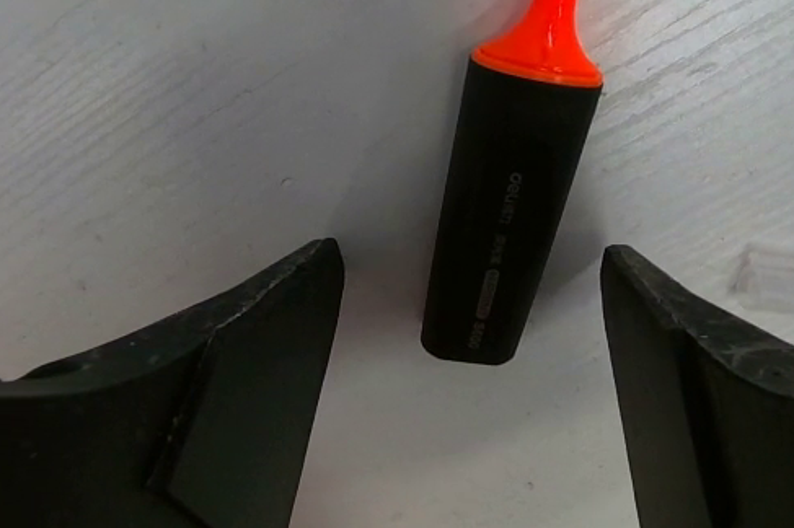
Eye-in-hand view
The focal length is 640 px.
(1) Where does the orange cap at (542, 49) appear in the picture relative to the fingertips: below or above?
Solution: above
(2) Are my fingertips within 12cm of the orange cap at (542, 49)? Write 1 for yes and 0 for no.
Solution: 1
